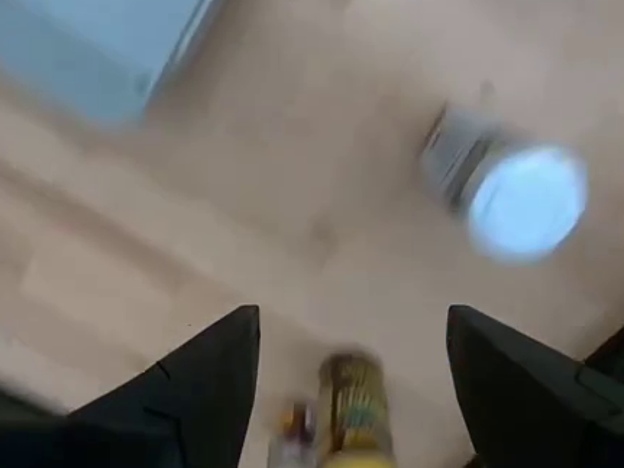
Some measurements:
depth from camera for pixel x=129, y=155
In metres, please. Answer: Depth: 0.292 metres.
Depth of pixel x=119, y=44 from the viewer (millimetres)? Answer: Maybe 264 millimetres.
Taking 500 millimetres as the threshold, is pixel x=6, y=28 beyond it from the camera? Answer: no
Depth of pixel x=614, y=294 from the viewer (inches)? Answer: Depth: 12.7 inches.
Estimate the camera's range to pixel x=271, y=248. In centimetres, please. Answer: Close to 31.6 centimetres.
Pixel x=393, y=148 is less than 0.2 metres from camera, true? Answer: no
